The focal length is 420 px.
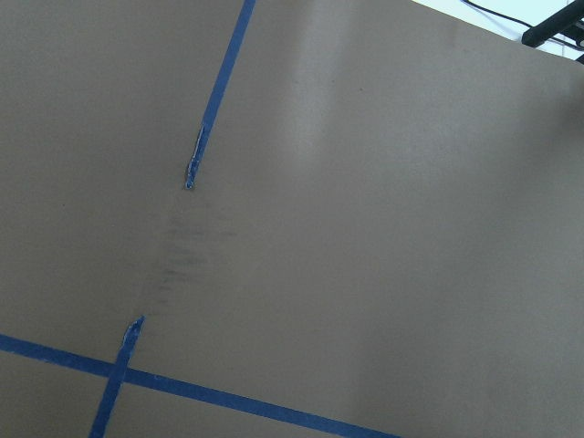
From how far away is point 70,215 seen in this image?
32.1 cm

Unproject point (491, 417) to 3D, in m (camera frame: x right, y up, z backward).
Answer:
(0.163, -0.160, -0.346)

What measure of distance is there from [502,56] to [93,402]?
18.96 inches

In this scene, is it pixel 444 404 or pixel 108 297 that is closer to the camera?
pixel 108 297

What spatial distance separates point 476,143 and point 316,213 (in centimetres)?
17.6

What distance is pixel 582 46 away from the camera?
0.541m

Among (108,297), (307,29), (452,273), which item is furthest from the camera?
(307,29)

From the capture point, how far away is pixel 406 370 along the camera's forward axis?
1.124ft

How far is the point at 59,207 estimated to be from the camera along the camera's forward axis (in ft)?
1.051

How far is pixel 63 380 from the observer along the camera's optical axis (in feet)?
0.970

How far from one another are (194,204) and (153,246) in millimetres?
45

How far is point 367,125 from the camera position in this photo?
386 millimetres

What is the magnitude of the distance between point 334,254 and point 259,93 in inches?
6.09

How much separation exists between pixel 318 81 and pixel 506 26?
0.345 metres

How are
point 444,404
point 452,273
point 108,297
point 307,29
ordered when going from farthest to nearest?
1. point 307,29
2. point 452,273
3. point 444,404
4. point 108,297

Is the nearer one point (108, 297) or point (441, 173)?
point (108, 297)

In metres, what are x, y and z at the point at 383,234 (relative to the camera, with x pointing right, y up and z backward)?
(0.079, -0.012, -0.366)

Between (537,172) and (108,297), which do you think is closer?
(108,297)

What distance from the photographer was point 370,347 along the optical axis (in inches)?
13.44

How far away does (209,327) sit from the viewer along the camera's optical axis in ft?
1.056

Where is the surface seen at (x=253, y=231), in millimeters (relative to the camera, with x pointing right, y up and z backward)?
(-32, -8, -345)

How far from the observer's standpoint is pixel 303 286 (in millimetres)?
343

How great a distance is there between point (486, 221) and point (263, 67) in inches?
9.68
